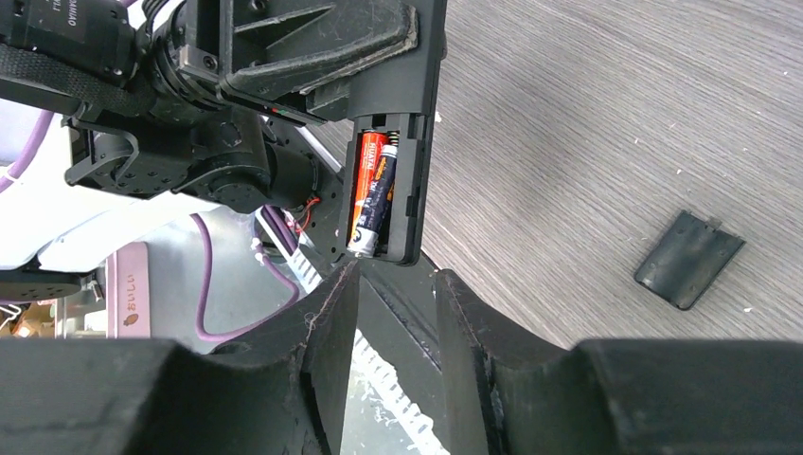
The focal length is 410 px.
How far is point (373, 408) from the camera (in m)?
0.388
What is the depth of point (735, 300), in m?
0.255
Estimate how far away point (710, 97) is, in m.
0.269
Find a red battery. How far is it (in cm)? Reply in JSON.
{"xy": [375, 139], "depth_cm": 15.9}
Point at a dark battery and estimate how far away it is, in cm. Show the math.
Pixel: (380, 196)
Endpoints: (358, 256), (397, 145)
Apparent size = sqrt((397 - 358)^2 + (256 - 145)^2) = 118 px
Physical size: about 4.4 cm
Depth = focal length * physical size / apparent size = 410 * 4.4 / 118 = 15.3 cm
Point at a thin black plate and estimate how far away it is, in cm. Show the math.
Pixel: (695, 250)
Endpoints: (660, 296), (713, 227)
Apparent size = sqrt((713 - 660)^2 + (296 - 227)^2) = 87 px
Physical size: about 5.5 cm
Depth = focal length * physical size / apparent size = 410 * 5.5 / 87 = 25.9 cm
